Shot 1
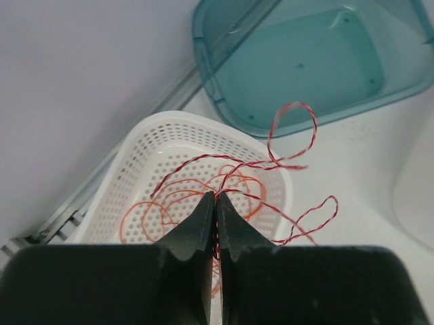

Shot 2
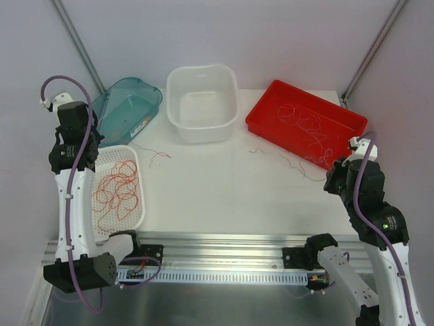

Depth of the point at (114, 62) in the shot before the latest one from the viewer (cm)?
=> 34.4
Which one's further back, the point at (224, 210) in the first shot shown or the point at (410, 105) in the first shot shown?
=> point at (410, 105) in the first shot shown
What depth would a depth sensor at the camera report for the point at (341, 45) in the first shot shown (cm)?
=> 48.5
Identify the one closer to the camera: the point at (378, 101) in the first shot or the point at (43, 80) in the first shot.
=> point at (43, 80) in the first shot
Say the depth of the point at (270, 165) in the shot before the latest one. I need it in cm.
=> 37.2
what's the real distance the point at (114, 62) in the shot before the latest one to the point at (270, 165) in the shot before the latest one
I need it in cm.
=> 25.2
